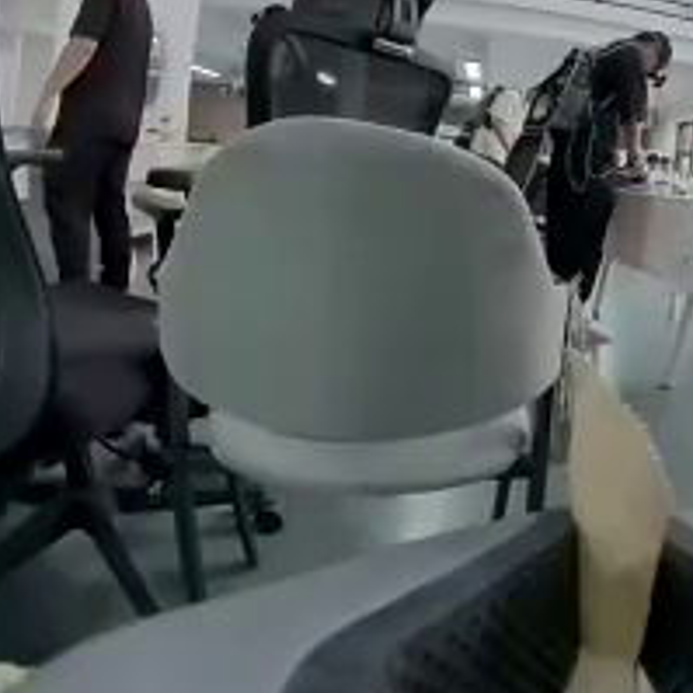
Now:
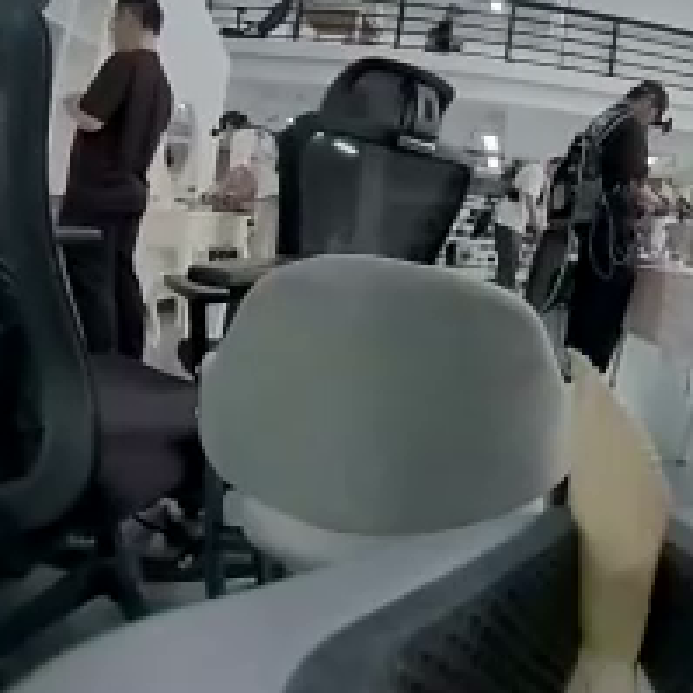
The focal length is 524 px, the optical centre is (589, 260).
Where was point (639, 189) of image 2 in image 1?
[624, 123]
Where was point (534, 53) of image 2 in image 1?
out of view
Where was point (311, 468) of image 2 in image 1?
[276, 370]
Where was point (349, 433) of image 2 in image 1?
[316, 328]
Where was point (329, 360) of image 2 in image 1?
[291, 244]
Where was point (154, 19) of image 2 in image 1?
out of view
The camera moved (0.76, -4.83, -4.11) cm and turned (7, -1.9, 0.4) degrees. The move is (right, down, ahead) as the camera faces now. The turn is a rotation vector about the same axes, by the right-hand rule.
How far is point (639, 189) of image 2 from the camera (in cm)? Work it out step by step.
Same point in image 1: (624, 123)
Lens distortion: small
With the camera's turn undone = (624, 123) rotated by (-7, 1.9, -0.4) degrees = (640, 189)
Parallax in x = 640 − 639 = 1 px, too small to triangulate
Depth ≈ 226.5 cm
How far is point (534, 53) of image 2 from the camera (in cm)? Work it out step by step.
Same point in image 1: out of view, so can't triangulate
Depth ≈ 535.3 cm
